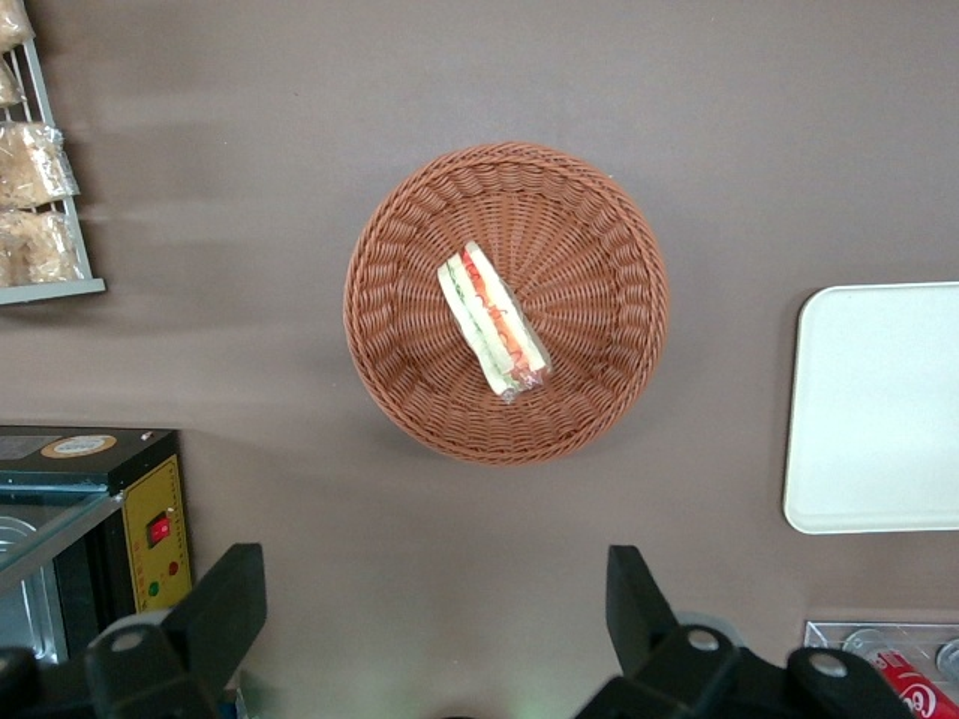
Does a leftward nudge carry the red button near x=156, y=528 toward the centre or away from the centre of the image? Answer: Away from the centre.
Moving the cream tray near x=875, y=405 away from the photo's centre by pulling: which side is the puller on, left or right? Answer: Right.
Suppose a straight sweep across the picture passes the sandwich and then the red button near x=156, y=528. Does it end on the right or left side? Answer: Left.
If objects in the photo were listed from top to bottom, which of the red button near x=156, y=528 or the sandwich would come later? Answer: The red button.
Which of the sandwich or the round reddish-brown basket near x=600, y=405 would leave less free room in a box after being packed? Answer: The round reddish-brown basket.
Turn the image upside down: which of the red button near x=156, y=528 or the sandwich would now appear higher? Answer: The red button.
